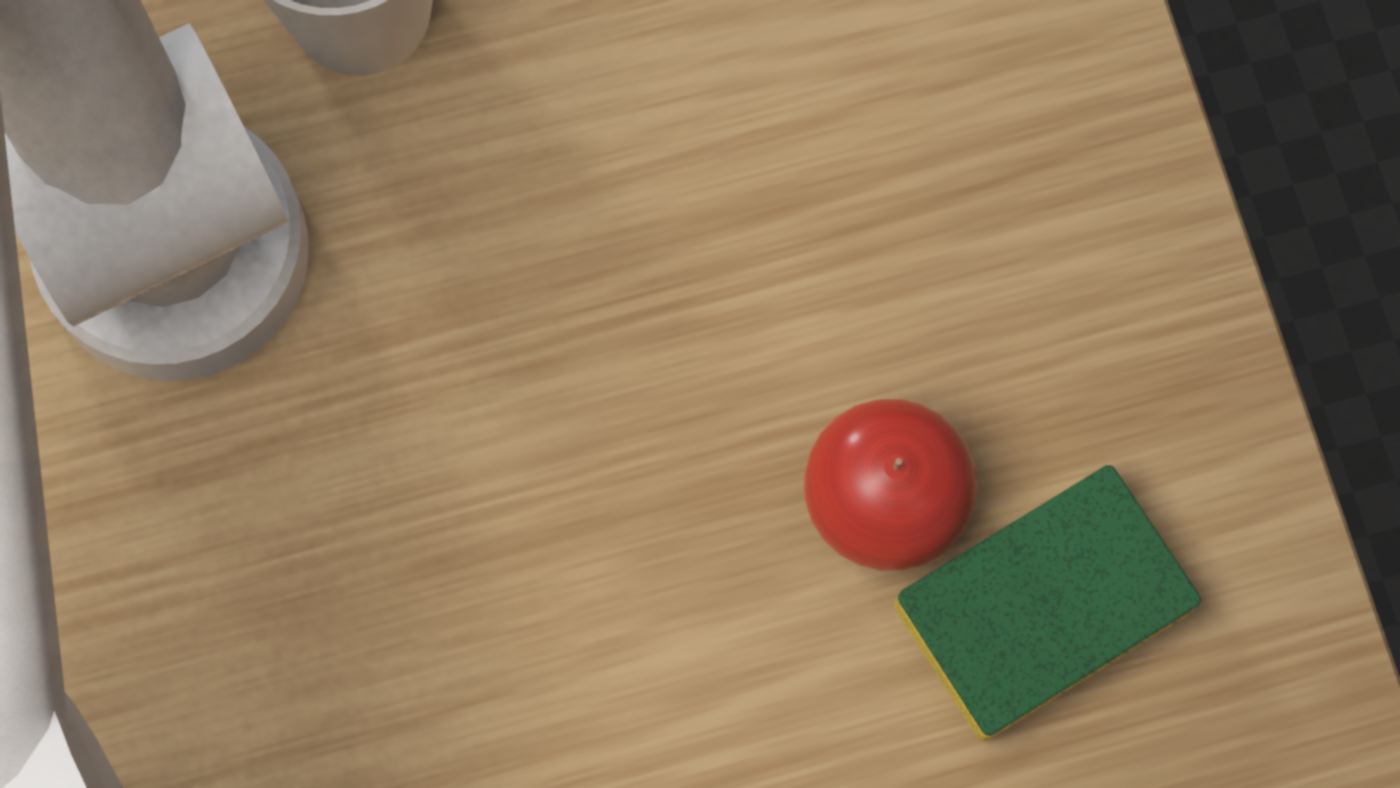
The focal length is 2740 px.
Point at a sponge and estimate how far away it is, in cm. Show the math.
Pixel: (1046, 602)
Edges: (935, 671), (1157, 532)
Apparent size = √((1157 - 935)² + (671 - 532)²) = 262 px
True size ≈ 10.8 cm
Depth = focal length × true size / apparent size = 2740 × 10.8 / 262 = 112.9 cm
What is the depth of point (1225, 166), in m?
2.010
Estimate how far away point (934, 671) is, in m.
1.126
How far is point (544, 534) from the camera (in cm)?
113.8
